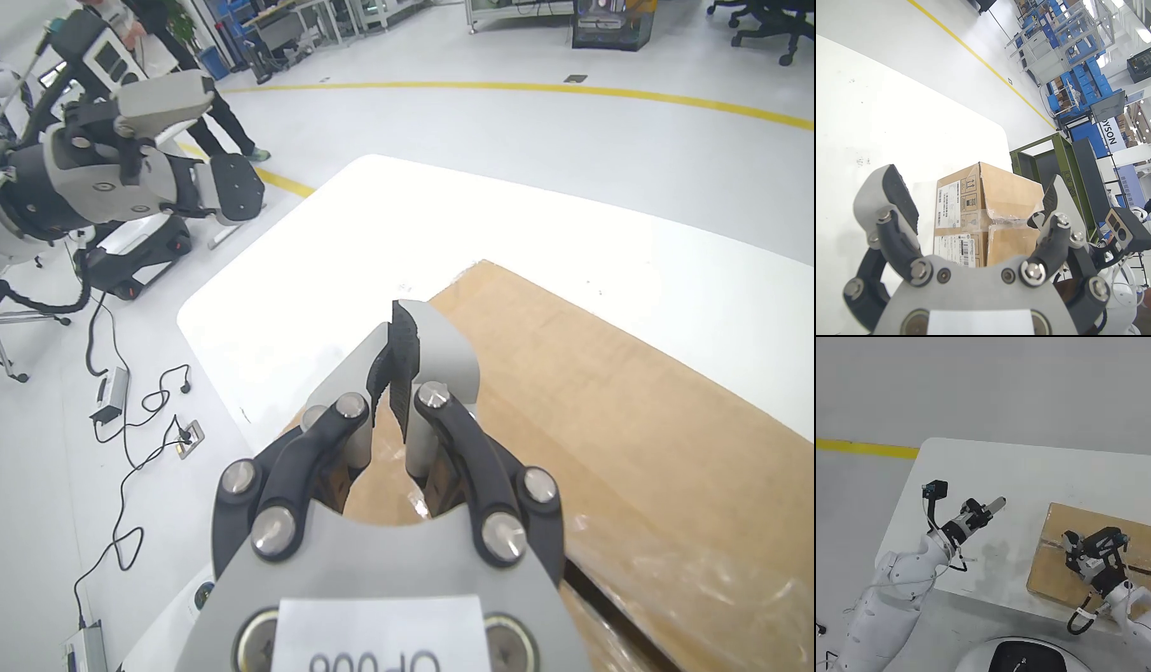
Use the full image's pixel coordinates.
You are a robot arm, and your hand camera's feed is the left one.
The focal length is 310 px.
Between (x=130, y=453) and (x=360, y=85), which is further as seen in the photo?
(x=360, y=85)

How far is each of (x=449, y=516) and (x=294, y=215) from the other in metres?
0.737

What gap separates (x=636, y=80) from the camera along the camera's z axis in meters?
1.642

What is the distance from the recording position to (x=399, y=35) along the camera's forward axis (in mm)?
3439

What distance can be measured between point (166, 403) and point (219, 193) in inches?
55.74

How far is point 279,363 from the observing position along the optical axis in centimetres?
46.9

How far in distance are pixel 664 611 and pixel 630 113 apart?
2.191 metres

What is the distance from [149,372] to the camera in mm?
1442

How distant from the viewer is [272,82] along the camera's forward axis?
12.869 ft

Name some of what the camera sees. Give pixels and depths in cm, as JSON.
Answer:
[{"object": "power strip", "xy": [112, 393], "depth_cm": 134.8}]

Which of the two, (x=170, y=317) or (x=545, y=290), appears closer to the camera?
(x=545, y=290)

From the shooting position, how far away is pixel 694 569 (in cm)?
10.6

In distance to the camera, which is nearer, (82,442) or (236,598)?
(236,598)

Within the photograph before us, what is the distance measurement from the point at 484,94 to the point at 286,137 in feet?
5.476

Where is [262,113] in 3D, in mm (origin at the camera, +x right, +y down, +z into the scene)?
(-1451, -2305, 3217)

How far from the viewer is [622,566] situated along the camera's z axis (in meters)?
0.114

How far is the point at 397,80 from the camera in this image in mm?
2616

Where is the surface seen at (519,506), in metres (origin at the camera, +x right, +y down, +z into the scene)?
(0.027, 0.040, 0.066)
